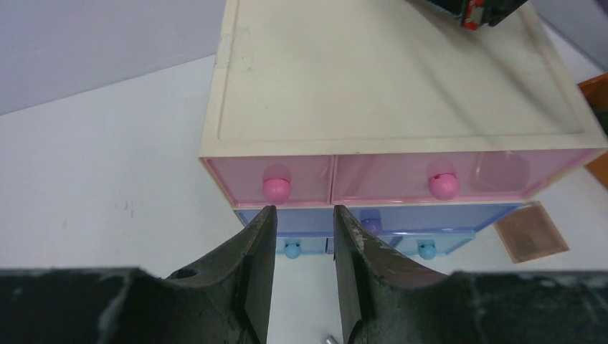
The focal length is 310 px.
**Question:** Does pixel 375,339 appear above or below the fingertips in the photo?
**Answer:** Below

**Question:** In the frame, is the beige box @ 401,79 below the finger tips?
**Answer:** No

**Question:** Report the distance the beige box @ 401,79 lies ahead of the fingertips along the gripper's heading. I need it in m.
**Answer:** About 0.091 m

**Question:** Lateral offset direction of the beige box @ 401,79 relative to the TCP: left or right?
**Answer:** Right

